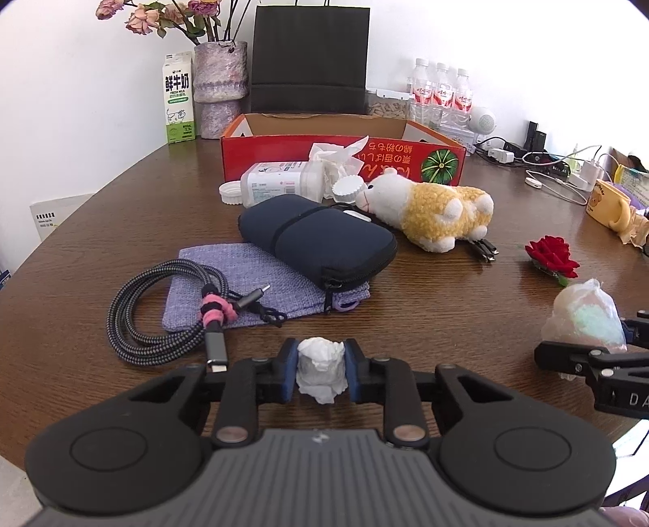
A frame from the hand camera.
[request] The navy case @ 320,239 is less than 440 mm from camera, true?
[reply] Yes
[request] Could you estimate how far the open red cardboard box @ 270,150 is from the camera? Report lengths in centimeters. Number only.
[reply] 34.0
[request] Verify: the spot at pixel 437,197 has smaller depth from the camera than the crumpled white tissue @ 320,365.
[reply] No
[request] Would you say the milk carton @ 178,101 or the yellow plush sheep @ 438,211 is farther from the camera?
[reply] milk carton
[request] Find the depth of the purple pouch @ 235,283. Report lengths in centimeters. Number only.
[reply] 21.8
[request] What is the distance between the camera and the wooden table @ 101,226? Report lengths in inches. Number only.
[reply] 11.6
